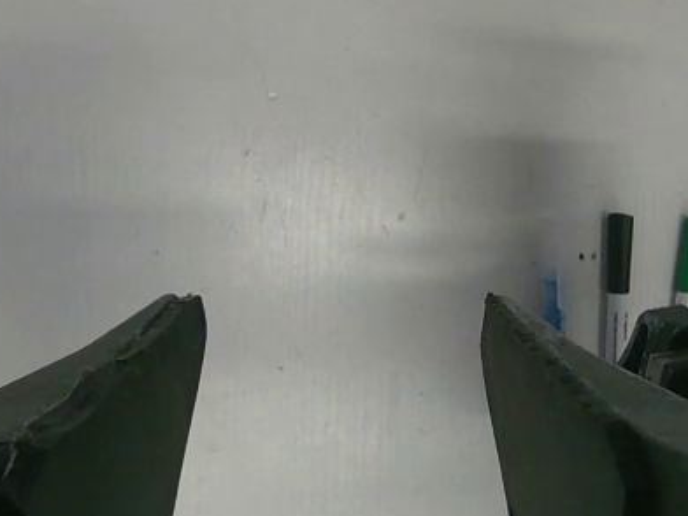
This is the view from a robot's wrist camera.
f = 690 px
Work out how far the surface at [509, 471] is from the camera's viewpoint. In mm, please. About 125 millimeters.
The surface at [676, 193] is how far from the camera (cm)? I'd estimate 37.0 centimeters.
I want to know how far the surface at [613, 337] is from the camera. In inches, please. I'd say 14.1 inches.
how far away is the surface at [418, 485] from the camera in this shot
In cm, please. About 34.1 centimeters.
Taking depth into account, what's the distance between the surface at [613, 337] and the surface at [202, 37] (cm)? About 25.1 centimeters.
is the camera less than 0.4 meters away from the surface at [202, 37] Yep.
